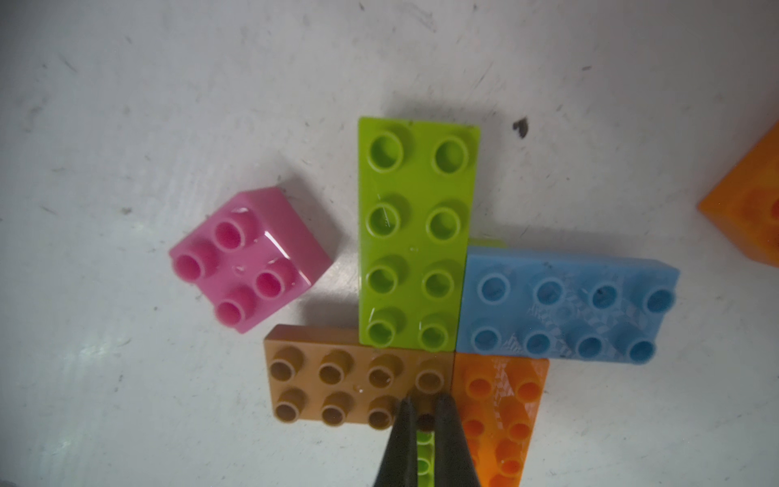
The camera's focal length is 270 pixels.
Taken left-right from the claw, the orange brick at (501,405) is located 30 millimetres to the right.
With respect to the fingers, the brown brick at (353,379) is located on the left.
